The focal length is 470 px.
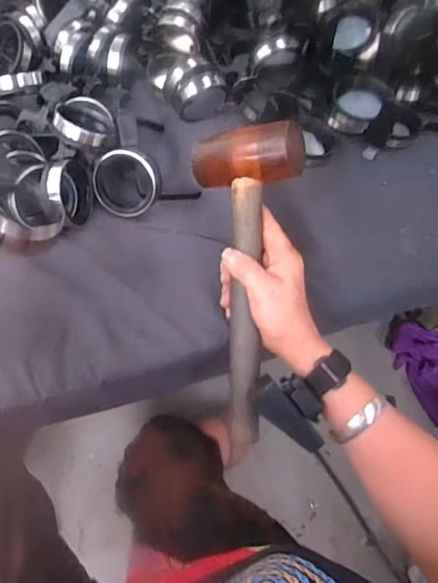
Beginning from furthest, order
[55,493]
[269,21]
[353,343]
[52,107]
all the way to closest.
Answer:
[353,343] > [55,493] > [269,21] > [52,107]

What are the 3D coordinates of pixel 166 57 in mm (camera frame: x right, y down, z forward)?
(-71, -313, 595)

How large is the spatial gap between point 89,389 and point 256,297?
176 millimetres

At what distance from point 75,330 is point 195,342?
11.8 cm

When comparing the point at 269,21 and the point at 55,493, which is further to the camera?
the point at 55,493

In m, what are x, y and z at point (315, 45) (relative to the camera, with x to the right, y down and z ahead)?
(0.115, -0.299, 0.557)

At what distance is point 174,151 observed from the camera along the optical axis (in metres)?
0.564

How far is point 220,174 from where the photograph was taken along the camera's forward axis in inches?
17.67

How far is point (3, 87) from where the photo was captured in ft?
1.681

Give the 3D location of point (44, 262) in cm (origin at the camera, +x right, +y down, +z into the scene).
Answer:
(-18.2, -3.1, 46.5)

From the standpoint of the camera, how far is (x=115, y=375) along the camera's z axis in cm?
43.8

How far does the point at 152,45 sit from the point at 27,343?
0.423 m

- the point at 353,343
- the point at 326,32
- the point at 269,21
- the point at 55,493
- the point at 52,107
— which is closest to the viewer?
the point at 52,107

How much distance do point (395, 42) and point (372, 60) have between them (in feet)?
0.103

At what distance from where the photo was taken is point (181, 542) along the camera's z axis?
461 mm

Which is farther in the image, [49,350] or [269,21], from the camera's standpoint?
[269,21]

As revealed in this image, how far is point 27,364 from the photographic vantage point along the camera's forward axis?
427 mm

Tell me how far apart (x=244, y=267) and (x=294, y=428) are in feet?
0.472

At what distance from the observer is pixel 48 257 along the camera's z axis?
46.7cm

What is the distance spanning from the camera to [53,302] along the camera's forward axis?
1.484ft

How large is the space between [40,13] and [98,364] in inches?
18.04

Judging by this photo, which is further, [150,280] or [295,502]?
[295,502]

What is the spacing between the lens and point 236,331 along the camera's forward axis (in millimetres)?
442
